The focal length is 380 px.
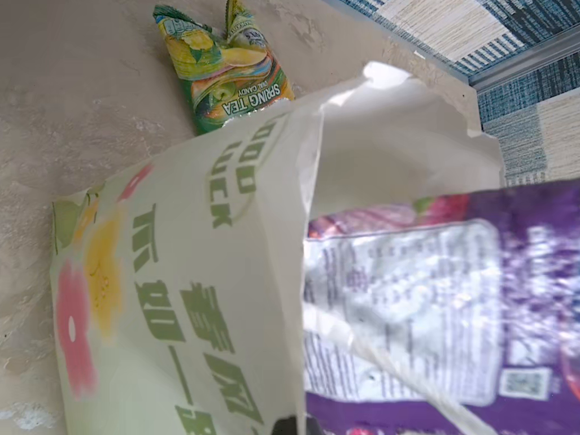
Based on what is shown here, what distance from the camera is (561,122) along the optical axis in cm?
73.4

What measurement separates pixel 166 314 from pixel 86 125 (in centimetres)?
26.0

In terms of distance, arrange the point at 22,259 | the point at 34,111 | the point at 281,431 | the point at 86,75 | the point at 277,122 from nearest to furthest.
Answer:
1. the point at 281,431
2. the point at 277,122
3. the point at 22,259
4. the point at 34,111
5. the point at 86,75

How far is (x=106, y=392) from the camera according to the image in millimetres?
172

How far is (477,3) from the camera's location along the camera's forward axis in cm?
63.6

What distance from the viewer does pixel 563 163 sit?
2.388 feet

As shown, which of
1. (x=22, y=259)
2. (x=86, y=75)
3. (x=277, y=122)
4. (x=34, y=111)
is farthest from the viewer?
(x=86, y=75)

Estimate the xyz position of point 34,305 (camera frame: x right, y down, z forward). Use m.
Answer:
(-0.185, 0.060, 0.278)

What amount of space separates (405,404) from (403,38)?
70.6 cm

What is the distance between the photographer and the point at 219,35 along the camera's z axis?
0.413 meters

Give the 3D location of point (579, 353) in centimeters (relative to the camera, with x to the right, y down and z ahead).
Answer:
(8.4, 3.7, 10.8)

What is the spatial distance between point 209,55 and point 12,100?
162 millimetres

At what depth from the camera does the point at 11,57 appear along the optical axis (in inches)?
11.69

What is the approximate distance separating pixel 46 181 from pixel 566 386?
0.337m

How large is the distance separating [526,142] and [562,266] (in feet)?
2.665

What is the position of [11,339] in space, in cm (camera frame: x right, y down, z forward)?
(-19.5, 8.0, 26.7)

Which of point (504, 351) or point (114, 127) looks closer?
point (504, 351)

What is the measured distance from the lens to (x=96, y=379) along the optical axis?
18.3cm

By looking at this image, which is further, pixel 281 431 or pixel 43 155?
pixel 43 155

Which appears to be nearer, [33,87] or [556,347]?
[556,347]

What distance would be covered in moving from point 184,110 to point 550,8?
0.671m

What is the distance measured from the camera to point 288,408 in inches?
3.24

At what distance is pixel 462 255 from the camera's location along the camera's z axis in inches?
4.46
